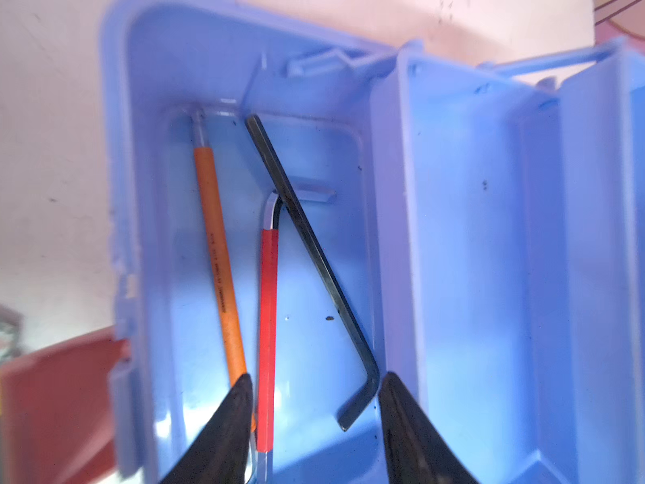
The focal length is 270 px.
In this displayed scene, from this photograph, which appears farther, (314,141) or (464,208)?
(314,141)

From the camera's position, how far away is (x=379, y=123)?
0.12m

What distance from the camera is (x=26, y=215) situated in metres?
0.12

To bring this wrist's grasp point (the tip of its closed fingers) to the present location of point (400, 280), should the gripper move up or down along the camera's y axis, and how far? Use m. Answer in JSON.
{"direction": "up", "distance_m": 0.035}

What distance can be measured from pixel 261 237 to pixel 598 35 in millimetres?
631

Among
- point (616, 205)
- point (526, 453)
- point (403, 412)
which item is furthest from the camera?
point (526, 453)

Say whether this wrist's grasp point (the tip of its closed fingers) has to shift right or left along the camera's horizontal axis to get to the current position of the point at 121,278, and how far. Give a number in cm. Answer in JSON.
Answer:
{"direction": "left", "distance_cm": 6.0}

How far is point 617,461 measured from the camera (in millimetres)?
122

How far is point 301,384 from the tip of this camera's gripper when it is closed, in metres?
0.10

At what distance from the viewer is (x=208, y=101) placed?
0.15m

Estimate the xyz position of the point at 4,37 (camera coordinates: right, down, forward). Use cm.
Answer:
(-14.9, -8.9, 12.1)

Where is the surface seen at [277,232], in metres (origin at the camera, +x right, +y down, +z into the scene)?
(-0.029, -0.006, 0.171)

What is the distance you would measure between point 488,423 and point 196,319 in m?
0.18

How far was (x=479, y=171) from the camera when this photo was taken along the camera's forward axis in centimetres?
15.7

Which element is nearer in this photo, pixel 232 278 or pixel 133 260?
pixel 133 260

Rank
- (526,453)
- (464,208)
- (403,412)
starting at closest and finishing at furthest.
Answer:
1. (403,412)
2. (464,208)
3. (526,453)

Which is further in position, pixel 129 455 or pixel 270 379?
pixel 270 379

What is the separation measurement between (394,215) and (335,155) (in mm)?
102

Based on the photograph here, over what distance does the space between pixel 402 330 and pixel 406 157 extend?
0.210ft

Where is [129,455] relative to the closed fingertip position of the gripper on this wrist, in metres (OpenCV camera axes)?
(-0.058, 0.013, -0.011)

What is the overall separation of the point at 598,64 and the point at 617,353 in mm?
114

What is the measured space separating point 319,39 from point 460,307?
14.0 cm

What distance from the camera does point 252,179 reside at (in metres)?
0.17

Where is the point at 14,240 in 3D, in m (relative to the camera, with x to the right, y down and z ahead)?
(-0.145, 0.000, 0.122)

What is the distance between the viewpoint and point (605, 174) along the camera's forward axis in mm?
116

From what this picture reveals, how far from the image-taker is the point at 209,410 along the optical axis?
0.519 feet

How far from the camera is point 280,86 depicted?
0.465ft
